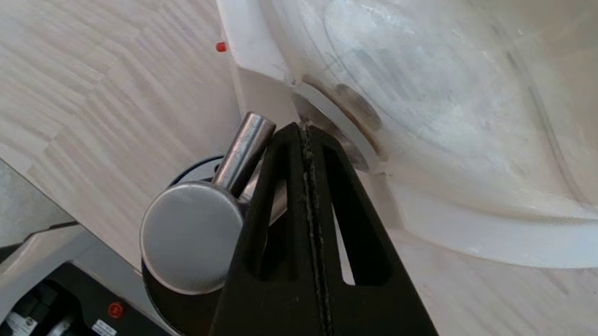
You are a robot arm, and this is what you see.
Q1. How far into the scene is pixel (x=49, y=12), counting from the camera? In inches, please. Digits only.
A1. 15.3

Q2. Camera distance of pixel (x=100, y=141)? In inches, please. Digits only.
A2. 15.0

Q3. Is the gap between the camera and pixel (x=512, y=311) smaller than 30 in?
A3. Yes

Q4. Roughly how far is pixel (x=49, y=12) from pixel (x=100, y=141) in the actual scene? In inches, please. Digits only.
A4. 4.9

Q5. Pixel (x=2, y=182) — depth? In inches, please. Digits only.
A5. 45.7

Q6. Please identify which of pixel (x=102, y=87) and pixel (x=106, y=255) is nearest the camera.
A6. pixel (x=102, y=87)

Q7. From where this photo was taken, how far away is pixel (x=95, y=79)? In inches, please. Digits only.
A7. 15.0

